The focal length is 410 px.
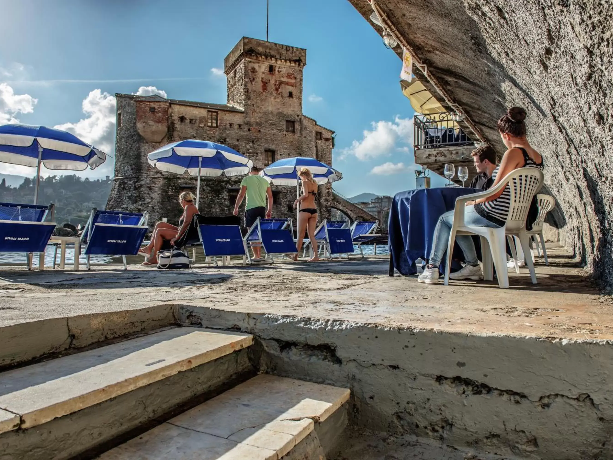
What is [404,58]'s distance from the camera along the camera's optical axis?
4.36m

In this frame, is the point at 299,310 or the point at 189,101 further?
the point at 189,101

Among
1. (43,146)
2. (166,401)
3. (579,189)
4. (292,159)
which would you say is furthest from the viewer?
(292,159)

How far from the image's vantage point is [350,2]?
170 inches

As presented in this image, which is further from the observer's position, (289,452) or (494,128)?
(494,128)

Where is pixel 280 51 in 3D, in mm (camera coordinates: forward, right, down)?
(27177, -1719, -11767)

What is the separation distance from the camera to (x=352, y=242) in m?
8.10

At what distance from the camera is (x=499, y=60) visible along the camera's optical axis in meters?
2.98

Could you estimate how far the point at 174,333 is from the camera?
5.56 ft

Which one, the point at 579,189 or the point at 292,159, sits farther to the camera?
the point at 292,159

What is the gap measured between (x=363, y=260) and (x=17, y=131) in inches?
212

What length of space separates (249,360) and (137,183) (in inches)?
1056

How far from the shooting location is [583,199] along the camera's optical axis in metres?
2.77

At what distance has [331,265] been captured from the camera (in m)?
5.26

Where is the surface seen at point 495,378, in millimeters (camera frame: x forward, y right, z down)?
(1271, 590, 463)

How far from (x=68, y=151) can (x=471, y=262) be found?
5.98 m

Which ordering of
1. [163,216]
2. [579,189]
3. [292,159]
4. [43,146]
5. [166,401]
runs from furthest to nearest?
[163,216] → [292,159] → [43,146] → [579,189] → [166,401]

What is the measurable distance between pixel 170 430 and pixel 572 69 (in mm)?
2022

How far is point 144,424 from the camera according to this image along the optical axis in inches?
48.1

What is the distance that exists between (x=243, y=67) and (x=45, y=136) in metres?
22.9

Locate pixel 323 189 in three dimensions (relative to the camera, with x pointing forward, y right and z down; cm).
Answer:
(2972, 125, -292)

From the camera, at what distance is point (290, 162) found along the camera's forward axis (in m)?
9.23

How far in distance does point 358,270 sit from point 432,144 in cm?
797
